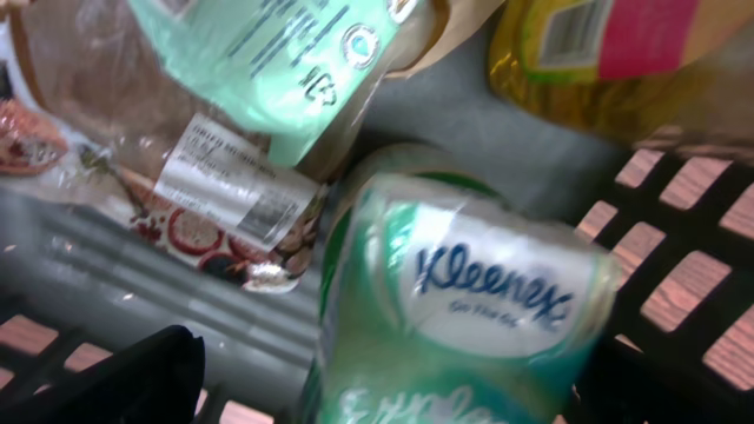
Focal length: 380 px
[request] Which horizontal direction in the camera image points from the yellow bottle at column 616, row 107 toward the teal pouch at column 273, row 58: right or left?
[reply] left
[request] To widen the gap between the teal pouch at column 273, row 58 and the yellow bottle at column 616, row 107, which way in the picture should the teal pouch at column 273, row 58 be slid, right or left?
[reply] left
